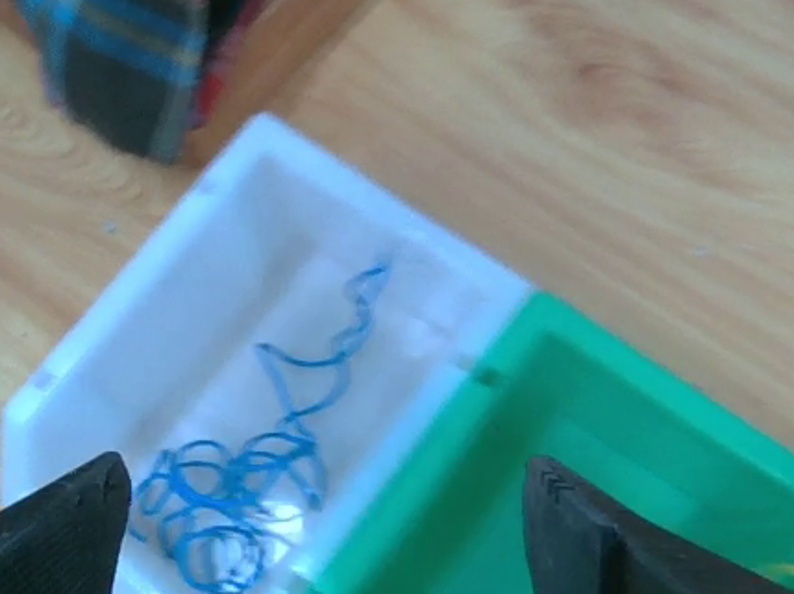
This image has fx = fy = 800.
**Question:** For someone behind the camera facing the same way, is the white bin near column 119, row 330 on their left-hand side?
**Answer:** yes

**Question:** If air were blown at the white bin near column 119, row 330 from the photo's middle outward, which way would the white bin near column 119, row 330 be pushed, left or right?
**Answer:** left

